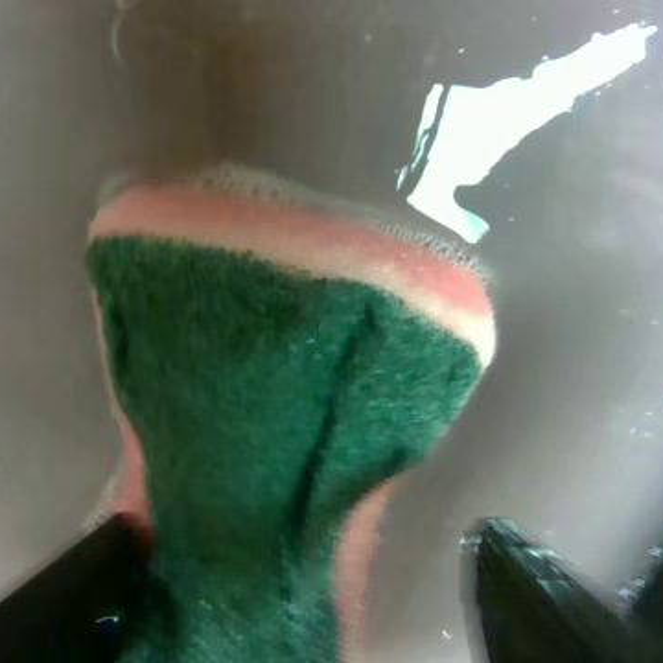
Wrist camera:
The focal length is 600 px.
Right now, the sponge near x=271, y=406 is 1.4 inches from the gripper tips.
